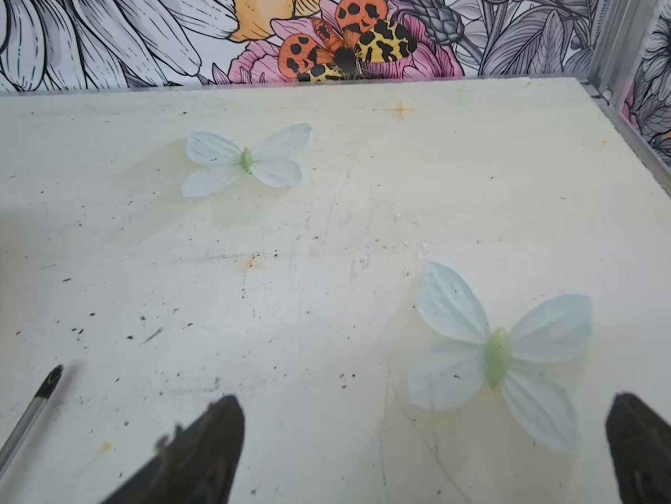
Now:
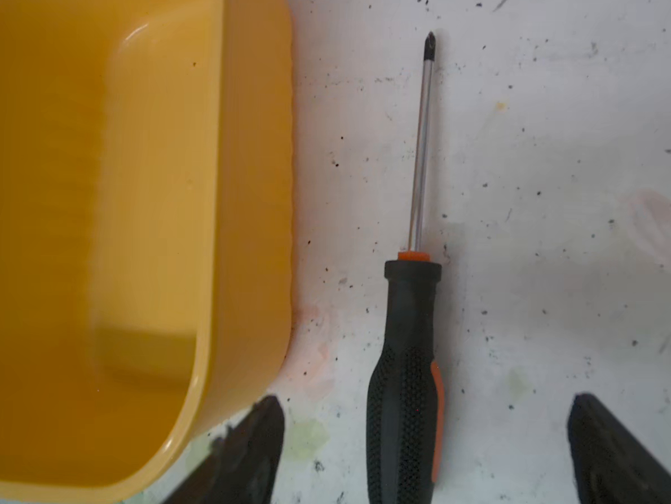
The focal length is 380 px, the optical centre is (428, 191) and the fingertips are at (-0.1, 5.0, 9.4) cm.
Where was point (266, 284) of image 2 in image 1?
out of view
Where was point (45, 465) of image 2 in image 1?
out of view
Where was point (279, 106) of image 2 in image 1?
out of view
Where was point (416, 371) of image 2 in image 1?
out of view
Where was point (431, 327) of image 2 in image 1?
out of view
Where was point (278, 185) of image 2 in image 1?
out of view
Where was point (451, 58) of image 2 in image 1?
[78, 391]
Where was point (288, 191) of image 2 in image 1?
out of view
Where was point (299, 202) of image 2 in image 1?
out of view
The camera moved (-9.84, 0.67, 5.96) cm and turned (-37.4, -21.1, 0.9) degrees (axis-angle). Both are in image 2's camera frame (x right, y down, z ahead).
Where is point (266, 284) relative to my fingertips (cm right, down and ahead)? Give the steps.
Same point in image 1: out of view, so can't triangulate
Estimated depth ≈ 16.2 cm
Right of the camera ≈ -6.9 cm
Down from the camera ≈ 3.7 cm
Offset = (right, down, depth) - fingertips = (-6.9, 3.7, 16.2) - (-0.1, 5.0, 9.4) = (-6.8, -1.3, 6.8) cm
Would the fingertips close on that exact spot? no
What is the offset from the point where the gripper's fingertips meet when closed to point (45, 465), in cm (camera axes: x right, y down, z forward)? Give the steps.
Same point in image 1: out of view, so can't triangulate
Estimated depth ≈ 14.9 cm
Right of the camera ≈ -15.1 cm
Down from the camera ≈ 10.1 cm
Offset = (right, down, depth) - fingertips = (-15.1, 10.1, 14.9) - (-0.1, 5.0, 9.4) = (-15.0, 5.1, 5.5) cm
Would the fingertips close on that exact spot? no
